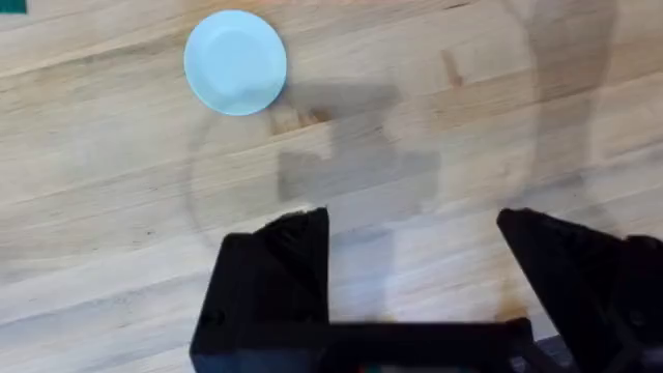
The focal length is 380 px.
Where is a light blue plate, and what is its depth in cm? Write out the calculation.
Location: (235, 60)
Endpoints: (183, 63), (286, 63)
Span in the image = 286 − 183 = 103 px
Actual span ≈ 11.5 cm
Distance = focal length × actual span ÷ span in the image = 380 × 11.5 ÷ 103 = 42.4 cm
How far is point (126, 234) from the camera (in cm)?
45.8
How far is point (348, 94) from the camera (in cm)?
44.9
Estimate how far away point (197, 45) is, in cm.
42.4
